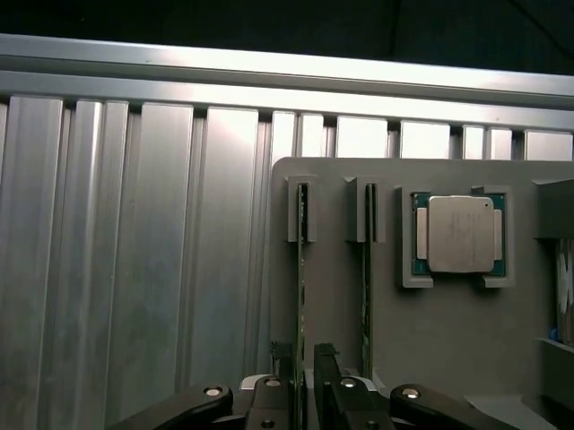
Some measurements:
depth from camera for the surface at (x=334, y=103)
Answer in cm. 21.8
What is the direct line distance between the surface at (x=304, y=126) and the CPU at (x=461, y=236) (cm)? 11.1
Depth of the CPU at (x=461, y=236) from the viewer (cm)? 19.5
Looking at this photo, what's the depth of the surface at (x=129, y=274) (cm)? 21.0
